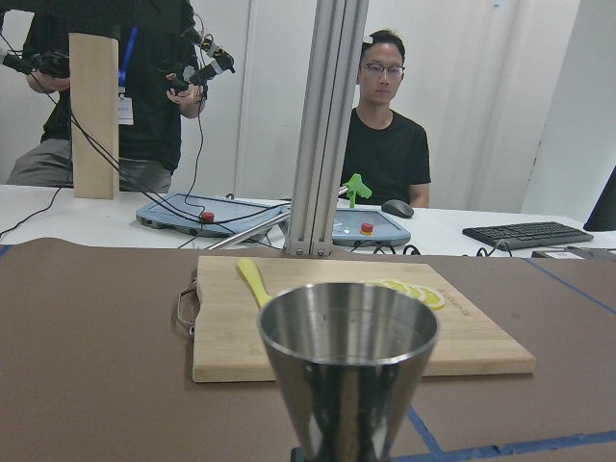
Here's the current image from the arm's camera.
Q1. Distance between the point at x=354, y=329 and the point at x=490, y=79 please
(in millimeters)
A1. Approximately 2660 mm

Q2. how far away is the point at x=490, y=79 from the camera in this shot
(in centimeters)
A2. Approximately 245.6 cm

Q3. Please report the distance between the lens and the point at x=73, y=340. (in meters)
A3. Approximately 0.406 m

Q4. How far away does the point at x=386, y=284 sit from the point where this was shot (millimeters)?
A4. Approximately 537 mm

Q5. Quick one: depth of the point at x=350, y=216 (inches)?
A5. Approximately 46.5 in

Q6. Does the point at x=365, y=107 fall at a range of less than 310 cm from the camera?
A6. Yes

